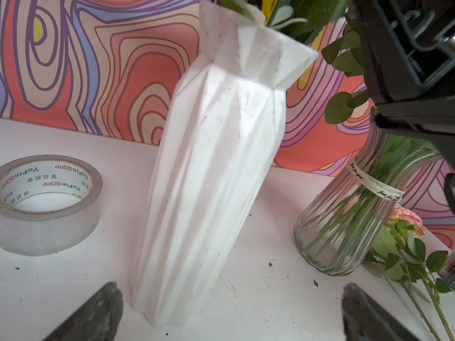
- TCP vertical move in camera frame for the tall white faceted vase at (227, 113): Up.
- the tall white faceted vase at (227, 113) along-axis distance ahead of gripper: 59 mm.
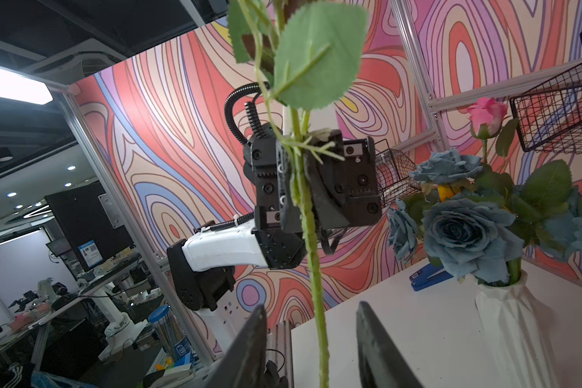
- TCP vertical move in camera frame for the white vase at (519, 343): Down.
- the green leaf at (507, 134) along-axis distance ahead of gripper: 293 mm.
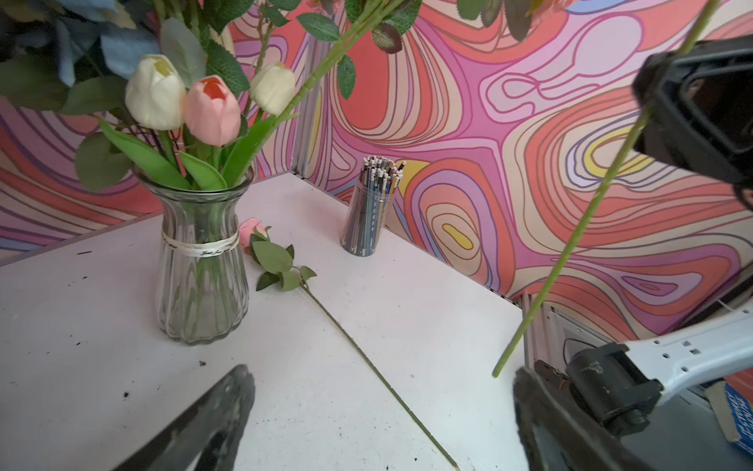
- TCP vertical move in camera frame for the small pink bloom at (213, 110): Up.
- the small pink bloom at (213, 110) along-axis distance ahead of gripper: 119 mm.
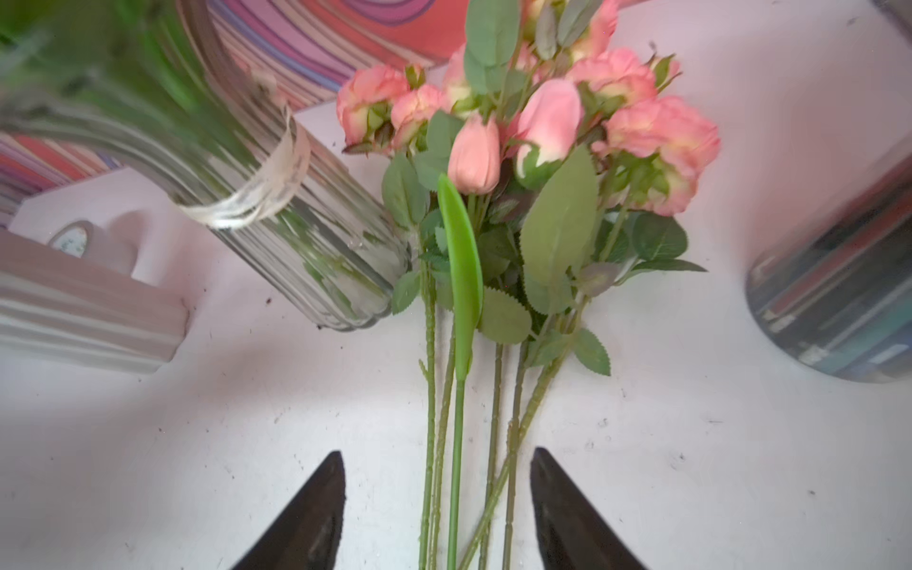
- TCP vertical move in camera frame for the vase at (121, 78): Up.
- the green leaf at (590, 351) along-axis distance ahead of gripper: 103 mm.
